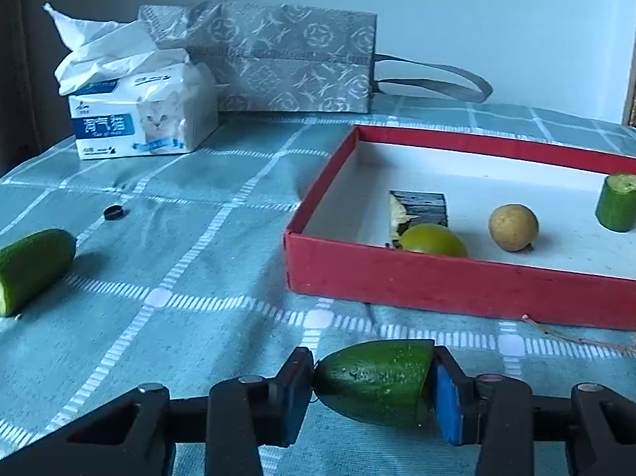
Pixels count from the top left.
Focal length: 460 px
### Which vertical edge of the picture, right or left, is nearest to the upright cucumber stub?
right

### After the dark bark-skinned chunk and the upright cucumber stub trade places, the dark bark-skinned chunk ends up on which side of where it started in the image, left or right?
right

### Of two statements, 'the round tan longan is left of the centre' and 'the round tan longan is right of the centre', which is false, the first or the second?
the first

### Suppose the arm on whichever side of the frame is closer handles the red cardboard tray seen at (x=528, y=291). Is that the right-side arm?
yes

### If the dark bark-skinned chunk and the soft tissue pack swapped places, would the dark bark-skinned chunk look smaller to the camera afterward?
yes

